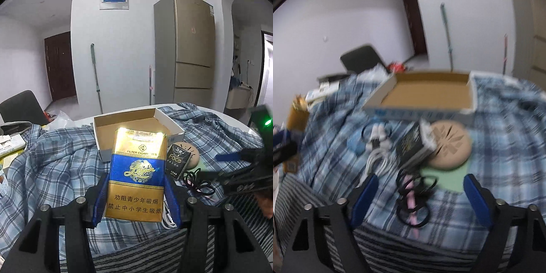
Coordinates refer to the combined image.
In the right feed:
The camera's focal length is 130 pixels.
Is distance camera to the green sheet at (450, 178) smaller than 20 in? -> yes
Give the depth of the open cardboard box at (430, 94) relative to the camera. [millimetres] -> about 318 mm
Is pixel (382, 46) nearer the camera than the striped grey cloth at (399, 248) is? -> no
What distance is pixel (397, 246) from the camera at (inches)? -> about 5 in
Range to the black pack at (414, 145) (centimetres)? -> about 16 cm
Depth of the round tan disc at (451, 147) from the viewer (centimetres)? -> about 17 cm
